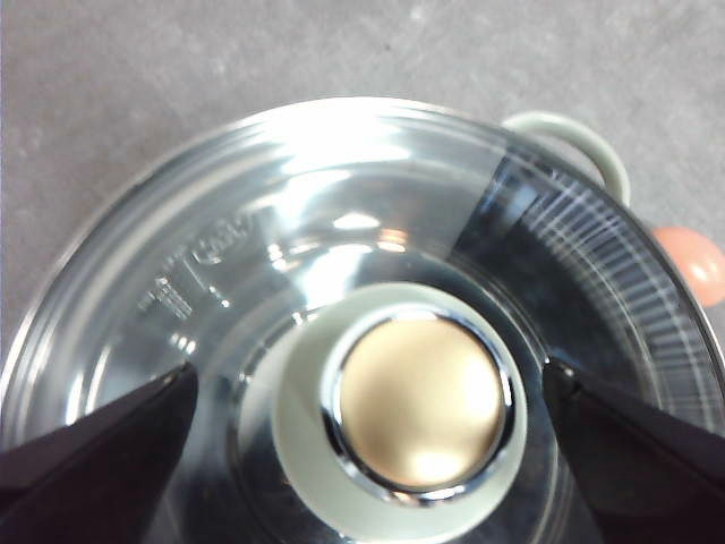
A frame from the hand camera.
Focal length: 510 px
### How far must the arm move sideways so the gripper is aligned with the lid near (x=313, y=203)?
Left by 1.0 inches.

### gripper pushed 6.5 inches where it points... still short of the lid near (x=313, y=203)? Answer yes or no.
No.

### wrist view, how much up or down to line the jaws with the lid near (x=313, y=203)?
Up by 0.9 inches.

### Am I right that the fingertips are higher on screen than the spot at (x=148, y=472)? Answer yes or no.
Yes.

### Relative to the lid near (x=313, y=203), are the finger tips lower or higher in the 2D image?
Lower.

